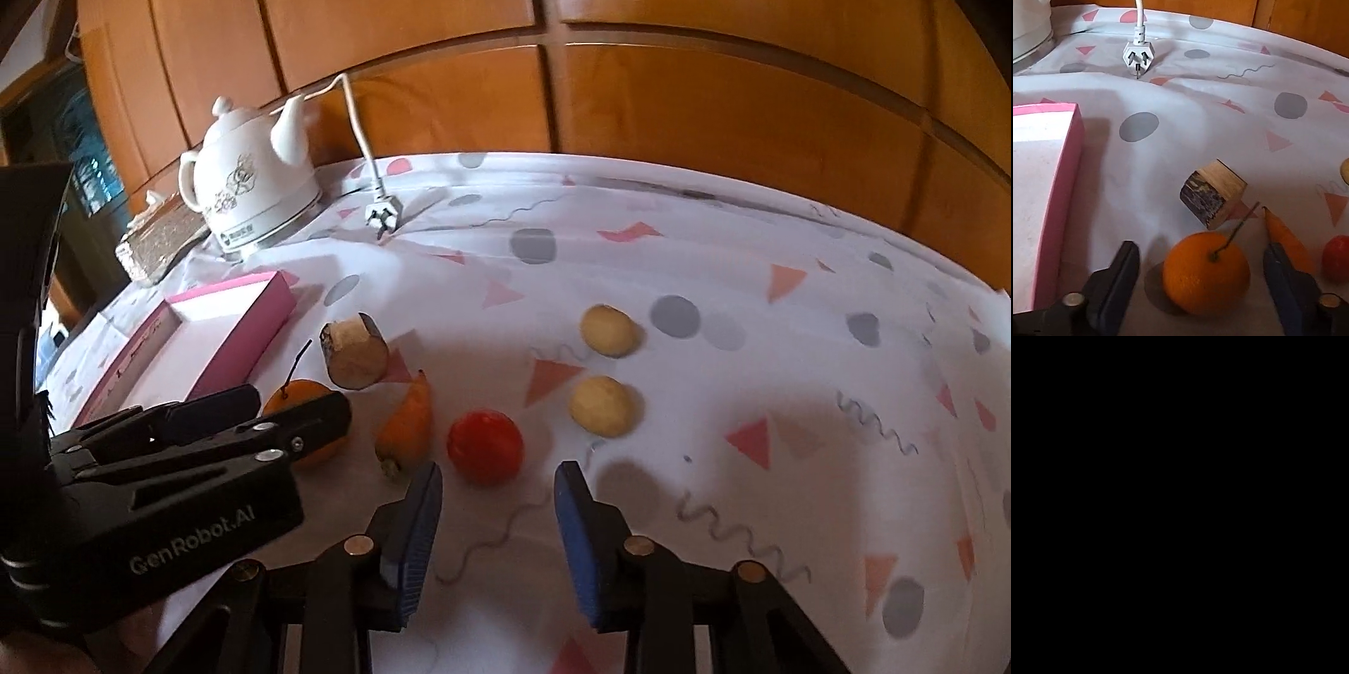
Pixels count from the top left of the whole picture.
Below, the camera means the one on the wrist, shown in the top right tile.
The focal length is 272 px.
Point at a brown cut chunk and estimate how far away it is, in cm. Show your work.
Position in the image: (1213, 194)
Edges: (1194, 215), (1238, 175)
Size in the image = sqrt((1238 - 1194)^2 + (215 - 175)^2) = 59 px
True size: about 3.3 cm
Distance = focal length * true size / size in the image = 272 * 3.3 / 59 = 15.2 cm
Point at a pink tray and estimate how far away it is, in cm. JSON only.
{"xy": [1062, 185], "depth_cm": 13.6}
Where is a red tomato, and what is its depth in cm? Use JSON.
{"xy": [1345, 258], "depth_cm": 13.4}
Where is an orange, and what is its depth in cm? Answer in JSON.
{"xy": [1206, 278], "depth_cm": 10.7}
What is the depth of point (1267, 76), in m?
0.28
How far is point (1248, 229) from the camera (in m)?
0.16
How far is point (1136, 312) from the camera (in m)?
0.12
